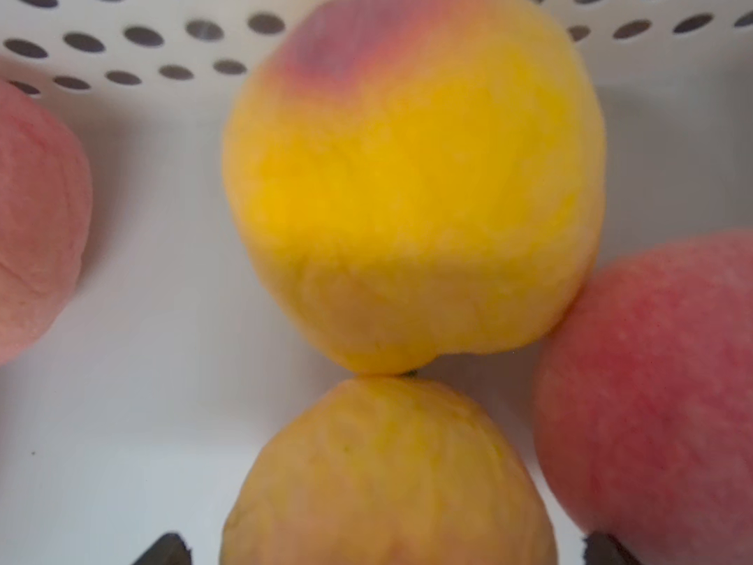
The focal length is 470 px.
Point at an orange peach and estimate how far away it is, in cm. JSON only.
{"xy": [386, 552], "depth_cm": 7.2}
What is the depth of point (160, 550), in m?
0.086
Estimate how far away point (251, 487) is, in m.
0.088
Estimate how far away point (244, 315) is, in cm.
13.8
